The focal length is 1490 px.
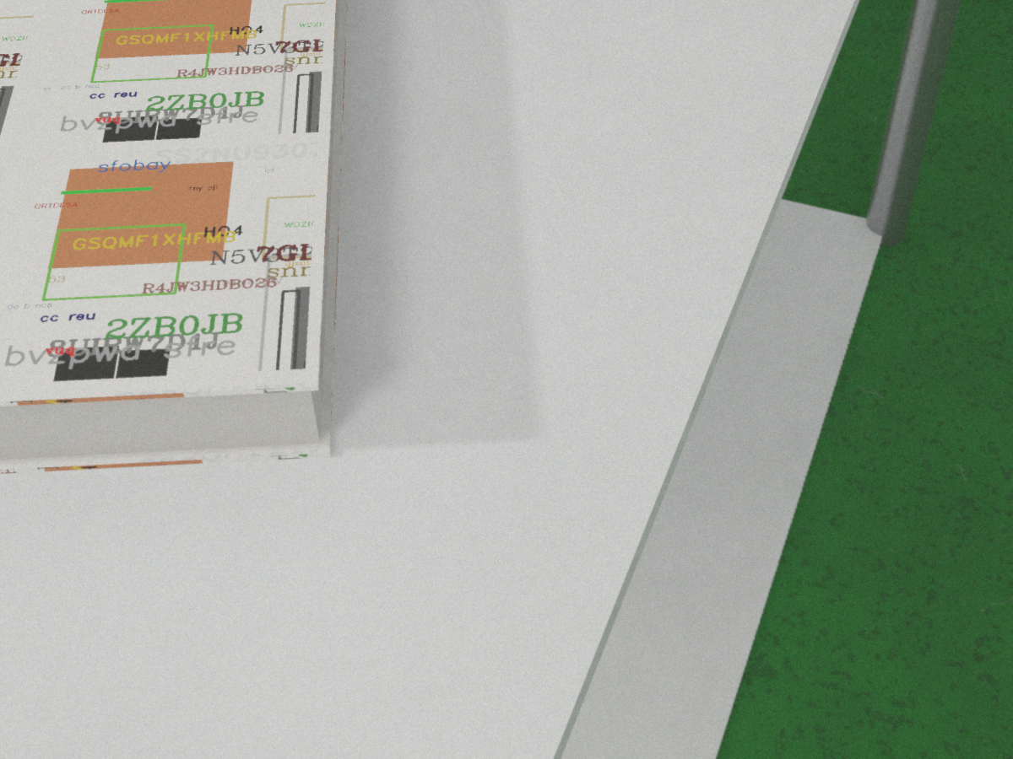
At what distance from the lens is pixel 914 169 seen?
2.207 ft

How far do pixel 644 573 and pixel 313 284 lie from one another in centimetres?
37.0

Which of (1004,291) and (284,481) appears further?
(1004,291)

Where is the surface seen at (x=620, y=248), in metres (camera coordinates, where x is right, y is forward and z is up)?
(0.020, 0.257, 0.023)

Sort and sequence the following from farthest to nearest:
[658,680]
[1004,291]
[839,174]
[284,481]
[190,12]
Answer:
[839,174], [1004,291], [658,680], [190,12], [284,481]

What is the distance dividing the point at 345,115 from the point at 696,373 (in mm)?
90

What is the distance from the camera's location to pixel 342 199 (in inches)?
10.52

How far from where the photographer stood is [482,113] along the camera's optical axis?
0.28 m

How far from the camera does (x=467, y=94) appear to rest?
0.29 meters

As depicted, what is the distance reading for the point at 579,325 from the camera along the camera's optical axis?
9.65 inches

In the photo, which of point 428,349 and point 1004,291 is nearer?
point 428,349

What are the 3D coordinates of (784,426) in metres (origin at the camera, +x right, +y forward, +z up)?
(0.117, 0.626, -0.020)

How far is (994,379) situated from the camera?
64.9cm

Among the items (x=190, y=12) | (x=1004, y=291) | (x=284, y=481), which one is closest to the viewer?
(x=284, y=481)

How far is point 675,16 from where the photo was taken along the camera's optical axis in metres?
0.30

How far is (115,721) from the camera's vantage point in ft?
0.65

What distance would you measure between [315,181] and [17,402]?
0.200ft

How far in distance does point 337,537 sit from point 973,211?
571mm

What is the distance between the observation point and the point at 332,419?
0.23m

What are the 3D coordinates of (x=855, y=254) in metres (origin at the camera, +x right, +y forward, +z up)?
(0.162, 0.695, 0.058)

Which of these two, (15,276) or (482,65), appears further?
(482,65)

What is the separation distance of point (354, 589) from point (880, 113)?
0.62 metres

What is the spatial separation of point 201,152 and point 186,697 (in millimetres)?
96
